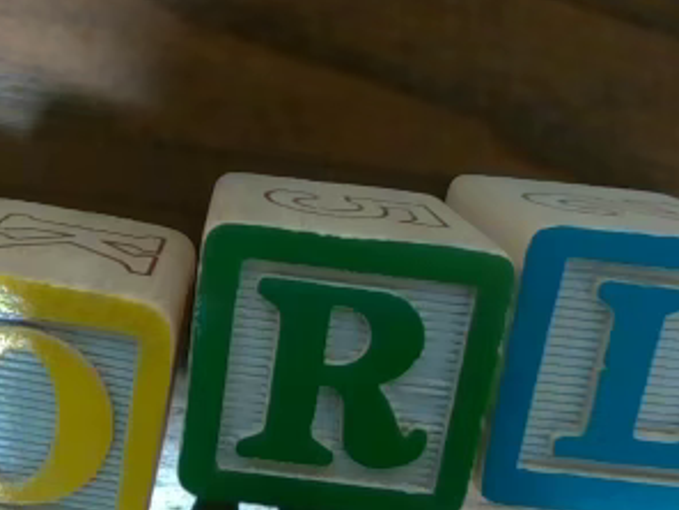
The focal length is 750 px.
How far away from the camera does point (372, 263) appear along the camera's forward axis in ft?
0.232

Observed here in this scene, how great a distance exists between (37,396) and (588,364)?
54 millimetres

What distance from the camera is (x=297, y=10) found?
0.094 meters

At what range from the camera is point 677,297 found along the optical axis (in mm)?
75

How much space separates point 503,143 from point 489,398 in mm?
38

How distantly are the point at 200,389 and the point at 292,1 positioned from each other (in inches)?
1.98

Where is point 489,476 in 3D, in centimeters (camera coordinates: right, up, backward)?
(1.5, -2.2, -7.8)

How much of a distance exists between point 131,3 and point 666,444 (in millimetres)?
78

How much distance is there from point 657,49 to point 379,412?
2.39 inches

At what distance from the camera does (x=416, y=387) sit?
7.5cm

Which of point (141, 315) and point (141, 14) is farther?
point (141, 14)

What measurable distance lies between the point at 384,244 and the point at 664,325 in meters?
0.028

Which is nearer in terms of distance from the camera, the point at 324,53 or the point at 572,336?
the point at 572,336

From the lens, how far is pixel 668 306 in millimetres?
76

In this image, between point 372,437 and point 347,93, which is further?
point 347,93

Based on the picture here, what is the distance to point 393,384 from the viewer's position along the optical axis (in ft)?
0.245

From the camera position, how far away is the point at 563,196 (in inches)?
3.62

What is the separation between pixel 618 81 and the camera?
0.331 ft

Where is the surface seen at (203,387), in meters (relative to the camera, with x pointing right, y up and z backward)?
(-0.014, -0.013, -0.072)

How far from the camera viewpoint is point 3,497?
2.88 inches

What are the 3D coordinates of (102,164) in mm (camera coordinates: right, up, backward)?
(-31, 12, -95)
